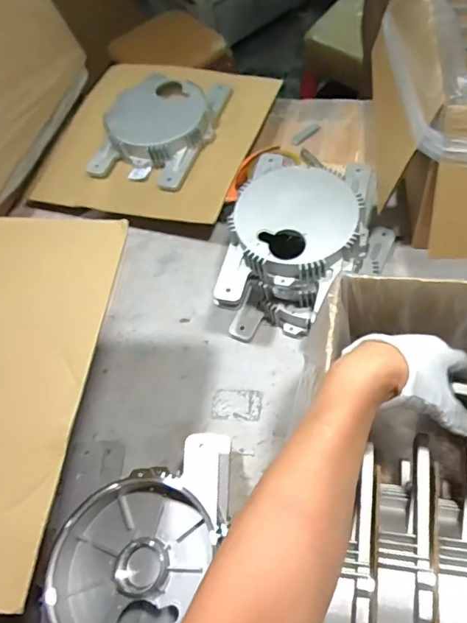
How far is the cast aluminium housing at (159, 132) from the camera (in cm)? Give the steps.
Edge pixels: (87, 174), (230, 88)
True size: about 30.1 cm
Size in pixels = sqrt((230 - 87)^2 + (174 - 88)^2) = 167 px
Focal length: about 470 px
Distance = focal length * true size / size in pixels = 470 * 30.1 / 167 = 84.7 cm
